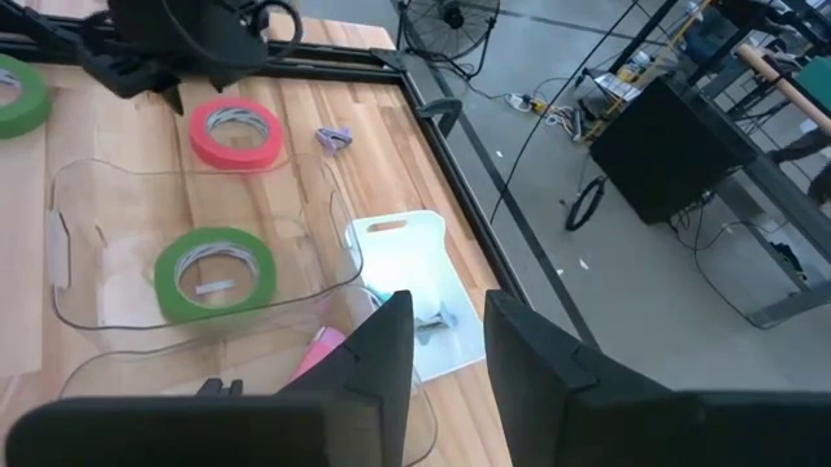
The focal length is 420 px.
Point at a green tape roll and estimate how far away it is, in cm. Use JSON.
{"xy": [209, 240], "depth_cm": 45.4}
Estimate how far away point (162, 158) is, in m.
0.532
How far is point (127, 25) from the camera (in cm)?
31.1
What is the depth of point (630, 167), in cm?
251.5
